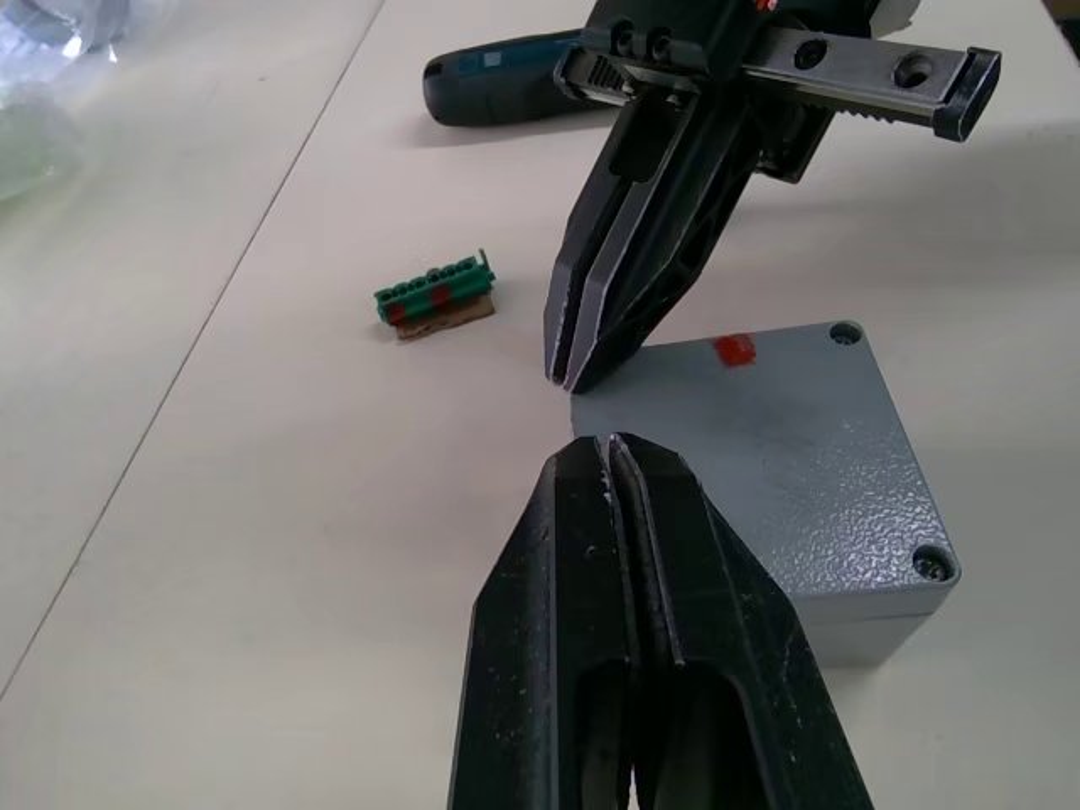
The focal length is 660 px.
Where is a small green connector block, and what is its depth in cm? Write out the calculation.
Location: (459, 282)
Opposite edges: (378, 313), (490, 269)
Apparent size = √((490 − 378)² + (313 − 269)²) = 120 px
Real size ≈ 4.9 cm
Depth = focal length × real size ÷ apparent size = 660 × 4.9 ÷ 120 = 27.0 cm
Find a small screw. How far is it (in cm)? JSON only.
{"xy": [812, 51], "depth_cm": 12.9}
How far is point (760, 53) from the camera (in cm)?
13.2
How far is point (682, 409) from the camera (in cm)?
16.1
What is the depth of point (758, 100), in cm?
14.0
